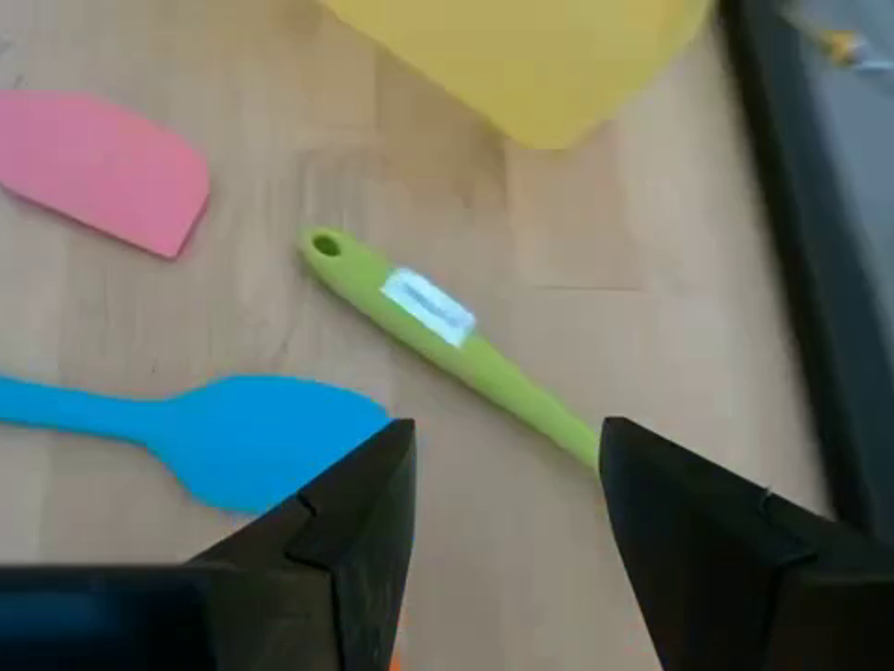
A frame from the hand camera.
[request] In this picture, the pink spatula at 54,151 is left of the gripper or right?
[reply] To reach the pink spatula at 54,151, the hand has to go left.
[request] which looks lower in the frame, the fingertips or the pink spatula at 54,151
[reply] In the frame, the fingertips appear lower than the pink spatula at 54,151.
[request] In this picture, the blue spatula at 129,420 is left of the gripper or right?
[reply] To reach the blue spatula at 129,420, the hand has to go left.
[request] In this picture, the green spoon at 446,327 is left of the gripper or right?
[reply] To reach the green spoon at 446,327, the hand has to go left.
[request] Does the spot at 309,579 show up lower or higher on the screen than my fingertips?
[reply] In the photo, the spot at 309,579 appears lower than the fingertips.
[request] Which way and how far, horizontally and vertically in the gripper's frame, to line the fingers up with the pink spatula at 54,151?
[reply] The alignment correction needed for the pink spatula at 54,151 in the gripper frame is 5.0 inches to the left and 1.8 inches up.
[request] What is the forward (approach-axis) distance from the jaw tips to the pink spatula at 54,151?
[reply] Ignoring sideways offset, the pink spatula at 54,151 is ahead of the fingertips along the gripper's pointing direction by 3.5 inches.
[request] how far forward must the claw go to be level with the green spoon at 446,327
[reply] Moving straight along its axis, the tool tip reaches the level of the green spoon at 446,327 after 2.9 inches.
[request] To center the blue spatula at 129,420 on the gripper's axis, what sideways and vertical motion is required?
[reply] The in-plane displacement from the gripper axis to the blue spatula at 129,420 amounts to 3.8 inches to the left and 0.8 inches down.
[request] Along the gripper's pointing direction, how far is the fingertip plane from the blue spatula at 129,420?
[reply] Measured along the approach axis, the fingertips are short of the blue spatula at 129,420 by 1.8 inches.
